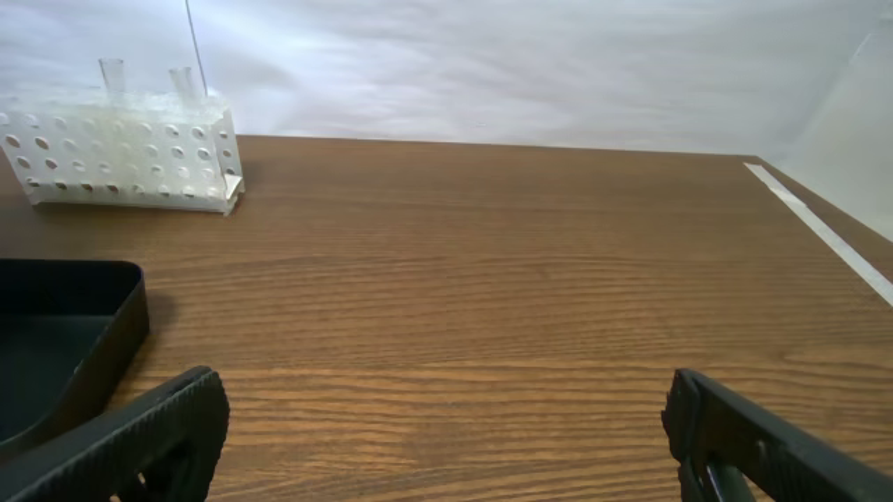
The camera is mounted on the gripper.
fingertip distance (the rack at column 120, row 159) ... 0.428 metres
